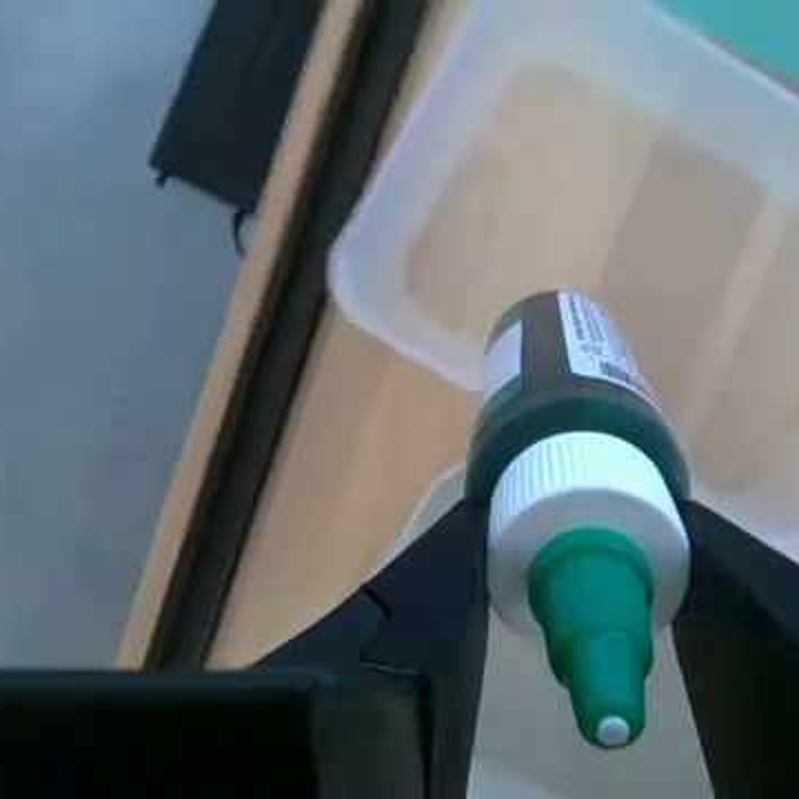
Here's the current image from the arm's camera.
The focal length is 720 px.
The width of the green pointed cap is 1.2cm.
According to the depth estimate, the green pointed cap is 8.0cm from the camera.
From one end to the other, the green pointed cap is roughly 2.3cm.
